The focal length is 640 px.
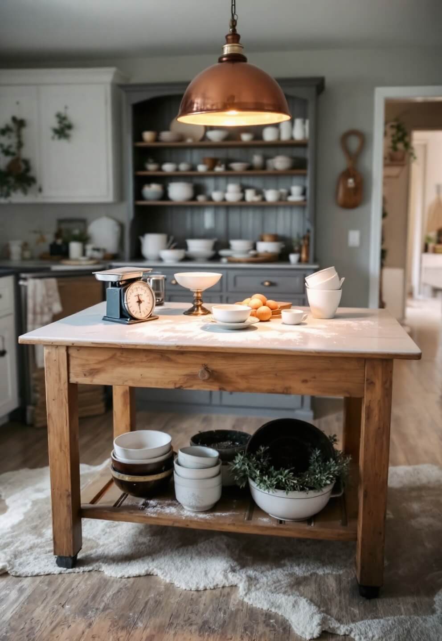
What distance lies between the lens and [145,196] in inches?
185

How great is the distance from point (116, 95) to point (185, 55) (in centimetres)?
59

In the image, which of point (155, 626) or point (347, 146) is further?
point (347, 146)

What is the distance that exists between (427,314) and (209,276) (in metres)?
6.84

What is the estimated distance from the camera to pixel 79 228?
4.97 meters

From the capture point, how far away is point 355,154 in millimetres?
4586

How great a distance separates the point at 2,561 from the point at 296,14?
10.8 feet

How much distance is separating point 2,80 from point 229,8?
183 cm

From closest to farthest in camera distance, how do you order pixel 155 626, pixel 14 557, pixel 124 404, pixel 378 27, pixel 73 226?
pixel 155 626 → pixel 14 557 → pixel 124 404 → pixel 378 27 → pixel 73 226

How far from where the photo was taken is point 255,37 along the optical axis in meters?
4.23

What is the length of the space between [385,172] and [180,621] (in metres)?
6.31

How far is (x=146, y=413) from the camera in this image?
4.40 metres

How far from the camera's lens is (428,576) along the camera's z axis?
2.34 m

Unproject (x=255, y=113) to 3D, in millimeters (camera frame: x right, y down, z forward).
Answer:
(132, -794, 2465)

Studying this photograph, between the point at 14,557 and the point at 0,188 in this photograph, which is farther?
the point at 0,188

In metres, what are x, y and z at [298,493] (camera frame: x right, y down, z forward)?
(0.27, 0.60, 2.23)

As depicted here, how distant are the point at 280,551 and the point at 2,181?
11.1 feet

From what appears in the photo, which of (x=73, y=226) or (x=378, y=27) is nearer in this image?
(x=378, y=27)

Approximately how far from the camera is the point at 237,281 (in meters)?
4.25

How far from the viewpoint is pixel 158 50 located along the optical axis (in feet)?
15.0

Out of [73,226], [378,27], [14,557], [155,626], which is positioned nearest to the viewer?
[155,626]

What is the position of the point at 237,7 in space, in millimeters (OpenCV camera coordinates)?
(93, -1800, 3689)

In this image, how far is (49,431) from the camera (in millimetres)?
2328
